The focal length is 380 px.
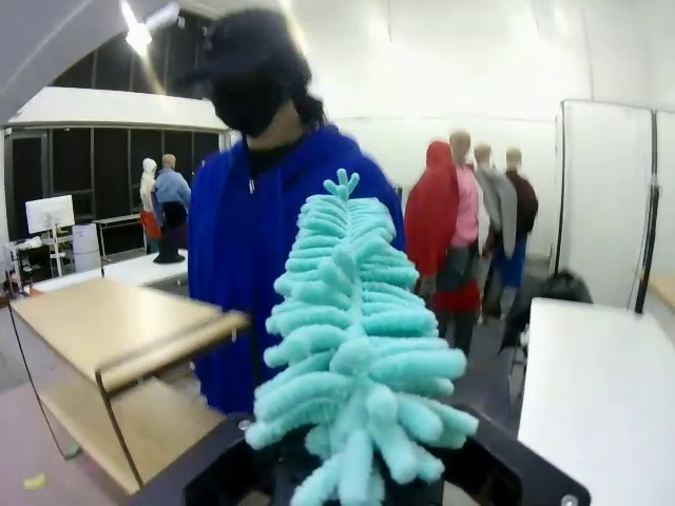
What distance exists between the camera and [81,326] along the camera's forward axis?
39.3 cm

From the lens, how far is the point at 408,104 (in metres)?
5.472

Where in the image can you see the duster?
[352,348]

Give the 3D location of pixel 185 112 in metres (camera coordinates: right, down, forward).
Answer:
(-3.152, -3.079, 7.009)

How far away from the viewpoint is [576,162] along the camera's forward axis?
2940mm

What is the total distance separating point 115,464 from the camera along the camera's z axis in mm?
387

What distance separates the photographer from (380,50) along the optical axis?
539.3 centimetres

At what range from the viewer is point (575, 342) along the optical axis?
107.4cm

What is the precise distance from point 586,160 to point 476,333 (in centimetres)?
190.4

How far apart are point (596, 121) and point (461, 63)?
113.42 inches

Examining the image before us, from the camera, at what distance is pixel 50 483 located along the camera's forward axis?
46.8 cm

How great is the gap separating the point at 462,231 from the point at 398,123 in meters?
3.890

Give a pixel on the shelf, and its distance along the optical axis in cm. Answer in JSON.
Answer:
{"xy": [116, 317], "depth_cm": 42.7}

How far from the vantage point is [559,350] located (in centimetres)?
103.0

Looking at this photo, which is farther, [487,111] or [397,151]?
[397,151]

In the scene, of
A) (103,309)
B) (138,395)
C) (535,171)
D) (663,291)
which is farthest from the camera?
(535,171)

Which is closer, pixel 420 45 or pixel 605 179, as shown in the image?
pixel 605 179

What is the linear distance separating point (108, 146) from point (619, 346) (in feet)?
25.219

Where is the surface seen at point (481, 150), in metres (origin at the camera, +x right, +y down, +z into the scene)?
(1.234, -0.953, 3.011)
